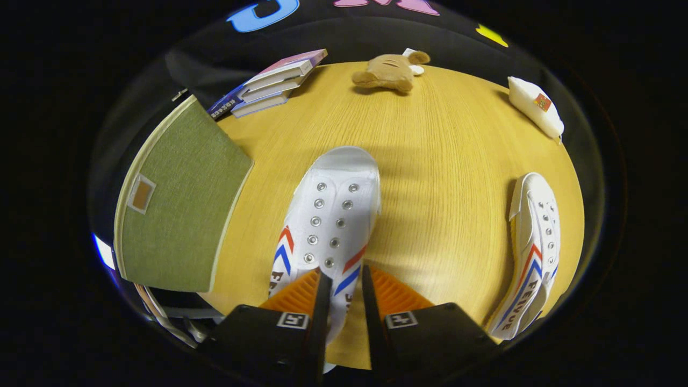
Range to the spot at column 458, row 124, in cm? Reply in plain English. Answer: The range from the camera to the spot at column 458, row 124 is 22.1 cm.
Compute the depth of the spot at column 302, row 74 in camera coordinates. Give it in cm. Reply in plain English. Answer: The estimated depth of the spot at column 302, row 74 from the camera is 26.7 cm.
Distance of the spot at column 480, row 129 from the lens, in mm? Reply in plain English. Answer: In this image, the depth of the spot at column 480, row 129 is roughly 209 mm.
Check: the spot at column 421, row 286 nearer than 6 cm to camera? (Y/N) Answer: N
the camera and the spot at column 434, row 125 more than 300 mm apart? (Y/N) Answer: N
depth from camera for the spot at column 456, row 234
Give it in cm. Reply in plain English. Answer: The distance from the camera to the spot at column 456, row 234 is 16.1 cm.
